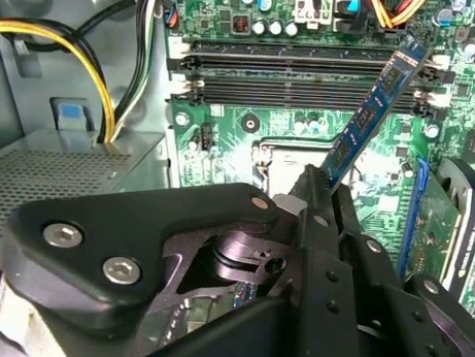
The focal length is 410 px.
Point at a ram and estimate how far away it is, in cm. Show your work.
Pixel: (370, 111)
Endpoints: (329, 176), (418, 42)
Apparent size = √((418 − 329)² + (176 − 42)²) = 161 px
Actual size ≈ 6.1 cm
Distance from the camera = focal length × actual size / apparent size = 410 × 6.1 / 161 = 15.5 cm
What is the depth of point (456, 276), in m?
0.22
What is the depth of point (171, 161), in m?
0.28
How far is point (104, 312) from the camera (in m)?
0.07
